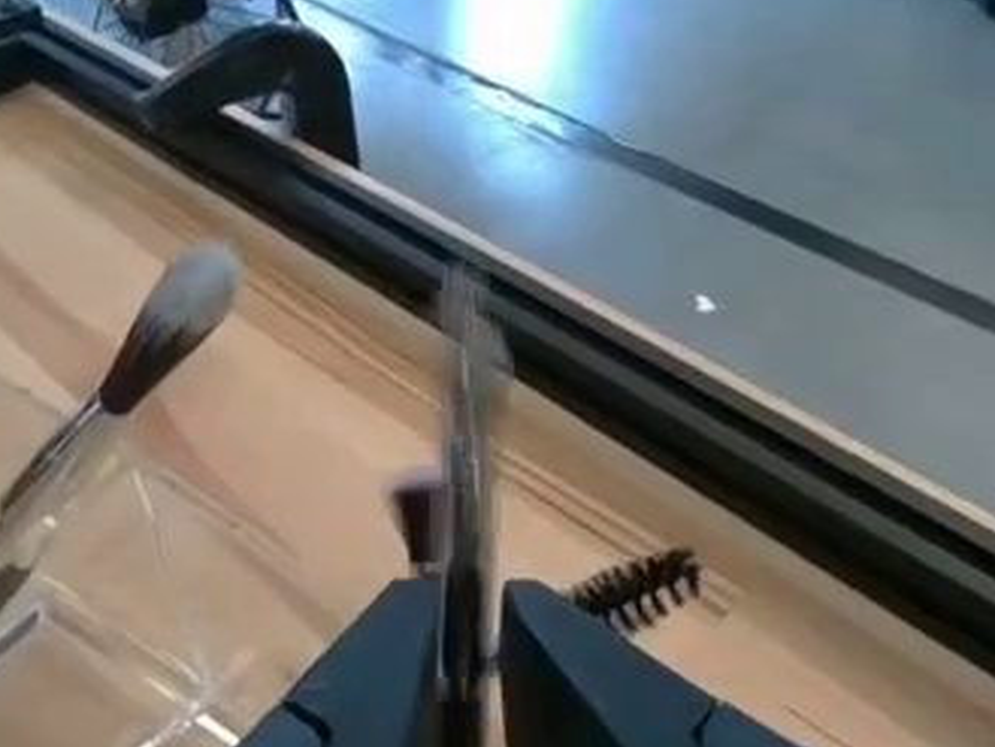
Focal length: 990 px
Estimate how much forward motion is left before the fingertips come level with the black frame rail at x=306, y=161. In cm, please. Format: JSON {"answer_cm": 26.4}
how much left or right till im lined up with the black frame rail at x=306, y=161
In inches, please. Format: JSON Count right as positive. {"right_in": -1.5}
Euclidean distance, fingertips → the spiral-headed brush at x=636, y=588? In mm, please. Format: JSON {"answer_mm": 136}
